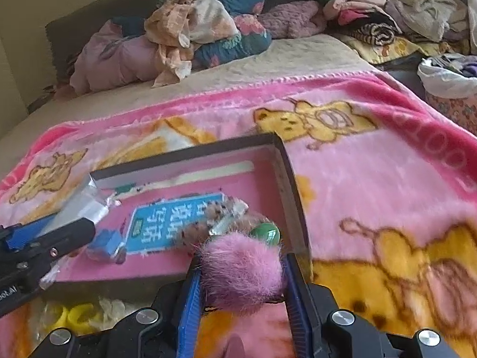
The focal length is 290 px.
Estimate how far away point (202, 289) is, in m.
0.102
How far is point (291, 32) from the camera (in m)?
1.412
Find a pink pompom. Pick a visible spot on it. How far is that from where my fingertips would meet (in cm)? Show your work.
Where the fingertips would meet: at (246, 269), depth ≈ 12.9 cm
Pink pompom: at (242, 273), depth ≈ 10.3 cm
Ahead = object depth - fingertip depth = 10.3 - 12.9 = -2.6 cm
Right of the fingertips ≈ -0.2 cm
Down from the fingertips ≈ -0.6 cm
Total distance = √(ahead² + right² + down²) = √((-2.6)² + (-0.2)² + (-0.6)²) = 2.7 cm
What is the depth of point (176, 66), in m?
1.064
